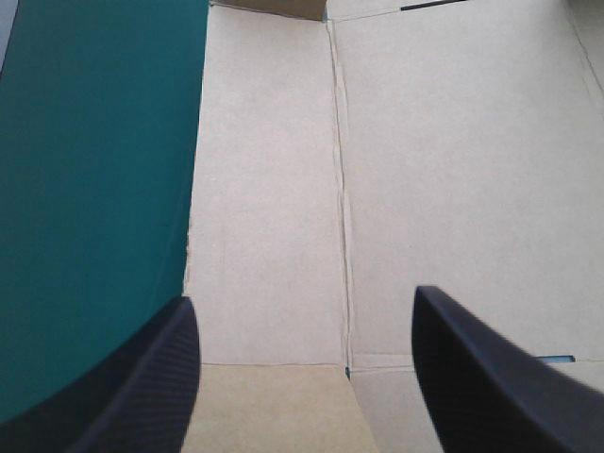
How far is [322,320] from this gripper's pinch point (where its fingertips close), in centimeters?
16.5

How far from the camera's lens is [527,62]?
0.333 metres

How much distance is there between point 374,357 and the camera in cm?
26.6

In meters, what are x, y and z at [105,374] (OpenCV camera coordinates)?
(-0.034, 0.030, 0.083)

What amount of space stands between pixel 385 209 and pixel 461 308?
0.670 feet

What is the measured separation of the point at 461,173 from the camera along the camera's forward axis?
12.04 inches

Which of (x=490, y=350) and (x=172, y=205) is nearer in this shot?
(x=490, y=350)

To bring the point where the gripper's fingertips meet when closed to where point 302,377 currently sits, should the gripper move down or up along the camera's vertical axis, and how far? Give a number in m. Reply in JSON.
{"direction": "down", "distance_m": 0.067}

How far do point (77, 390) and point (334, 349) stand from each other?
0.209 meters

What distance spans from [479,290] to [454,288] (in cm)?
1.4

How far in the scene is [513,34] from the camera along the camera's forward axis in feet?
1.135

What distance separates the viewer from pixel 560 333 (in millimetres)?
254

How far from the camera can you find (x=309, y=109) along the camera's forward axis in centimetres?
35.2

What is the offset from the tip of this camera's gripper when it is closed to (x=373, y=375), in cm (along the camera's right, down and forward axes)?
(4.0, 6.5, 14.2)

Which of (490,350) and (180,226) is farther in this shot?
(180,226)

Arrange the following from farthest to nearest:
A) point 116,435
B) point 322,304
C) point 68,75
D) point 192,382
1. point 68,75
2. point 322,304
3. point 192,382
4. point 116,435

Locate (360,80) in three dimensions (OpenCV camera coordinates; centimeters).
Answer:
(4.7, -9.3, 35.6)

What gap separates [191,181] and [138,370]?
0.896 feet

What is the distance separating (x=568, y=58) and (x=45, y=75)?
0.431m

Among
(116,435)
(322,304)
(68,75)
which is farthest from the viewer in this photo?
(68,75)

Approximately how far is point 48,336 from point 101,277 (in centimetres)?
4.9

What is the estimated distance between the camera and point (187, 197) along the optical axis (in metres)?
0.342

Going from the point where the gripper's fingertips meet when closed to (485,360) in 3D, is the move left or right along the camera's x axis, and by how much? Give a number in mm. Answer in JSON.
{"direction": "right", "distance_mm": 31}

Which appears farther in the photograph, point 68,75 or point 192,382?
point 68,75

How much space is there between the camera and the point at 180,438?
104 mm

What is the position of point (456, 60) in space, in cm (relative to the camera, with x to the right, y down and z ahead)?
(11.6, -10.5, 34.6)

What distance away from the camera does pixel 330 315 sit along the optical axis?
0.280 m
